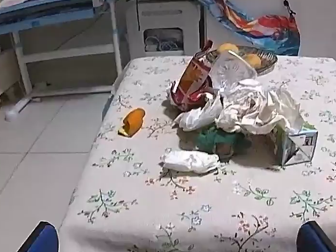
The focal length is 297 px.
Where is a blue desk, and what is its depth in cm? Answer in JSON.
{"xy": [52, 13], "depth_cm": 111.7}
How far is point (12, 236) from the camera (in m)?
0.77
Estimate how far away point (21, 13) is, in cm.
113.3
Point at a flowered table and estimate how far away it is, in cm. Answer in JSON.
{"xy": [274, 208], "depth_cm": 26.4}
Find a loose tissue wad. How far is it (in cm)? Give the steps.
Pixel: (189, 161)
Endpoints: (163, 158), (220, 165)
Size in the image = sqrt((220 - 163)^2 + (165 - 158)^2) = 57 px
True size ≈ 6.2 cm
Distance from the camera = focal length * true size / size in the image = 297 * 6.2 / 57 = 32.3 cm
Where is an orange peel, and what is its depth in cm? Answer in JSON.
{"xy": [133, 121], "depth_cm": 39.4}
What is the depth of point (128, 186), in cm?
30.3
